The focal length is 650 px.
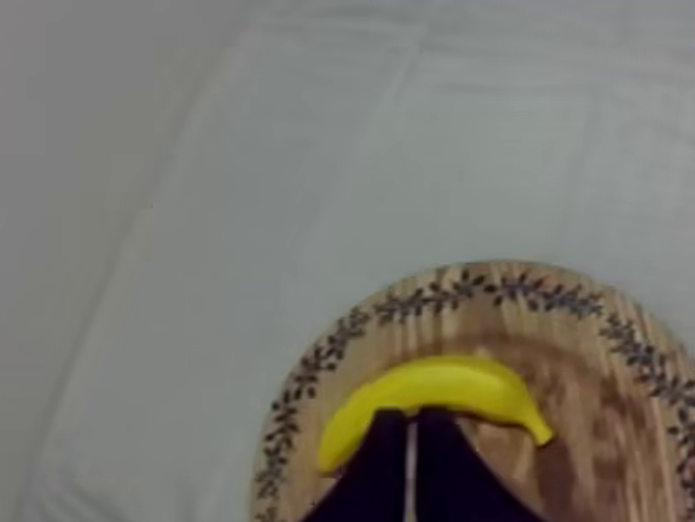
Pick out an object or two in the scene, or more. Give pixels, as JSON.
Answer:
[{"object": "banana", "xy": [470, 388]}]

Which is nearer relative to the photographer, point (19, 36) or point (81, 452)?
point (19, 36)

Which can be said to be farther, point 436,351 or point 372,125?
point 372,125

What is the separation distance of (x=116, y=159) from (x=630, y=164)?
443mm

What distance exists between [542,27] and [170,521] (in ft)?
1.73

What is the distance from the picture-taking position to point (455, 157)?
0.50m

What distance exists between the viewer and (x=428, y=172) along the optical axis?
0.51 m

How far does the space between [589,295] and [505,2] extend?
0.28 meters

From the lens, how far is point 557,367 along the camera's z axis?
40.0cm

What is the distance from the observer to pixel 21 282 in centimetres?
52.5

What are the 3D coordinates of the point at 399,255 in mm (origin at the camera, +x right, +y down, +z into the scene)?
(40, -4, 496)

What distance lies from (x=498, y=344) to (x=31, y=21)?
467 mm

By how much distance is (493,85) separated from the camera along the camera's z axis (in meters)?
0.51

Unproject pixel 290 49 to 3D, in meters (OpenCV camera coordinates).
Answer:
(-0.059, -0.212, 0.631)

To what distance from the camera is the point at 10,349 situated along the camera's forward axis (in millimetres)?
523

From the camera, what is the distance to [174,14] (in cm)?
58.8

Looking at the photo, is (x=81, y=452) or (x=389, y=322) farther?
(x=81, y=452)

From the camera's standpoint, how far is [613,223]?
42.2cm
